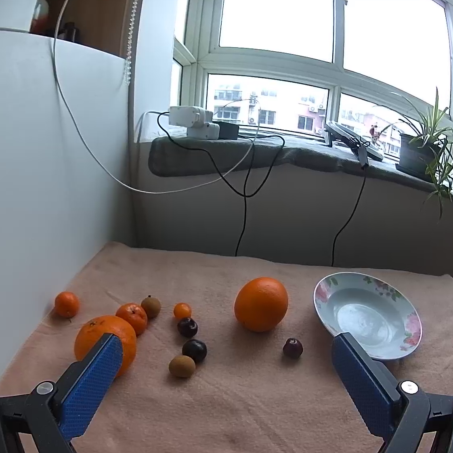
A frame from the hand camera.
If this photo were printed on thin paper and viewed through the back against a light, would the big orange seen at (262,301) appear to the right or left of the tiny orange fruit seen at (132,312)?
Left.
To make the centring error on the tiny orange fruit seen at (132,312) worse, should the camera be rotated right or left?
Right.
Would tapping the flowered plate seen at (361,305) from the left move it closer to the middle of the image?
No.
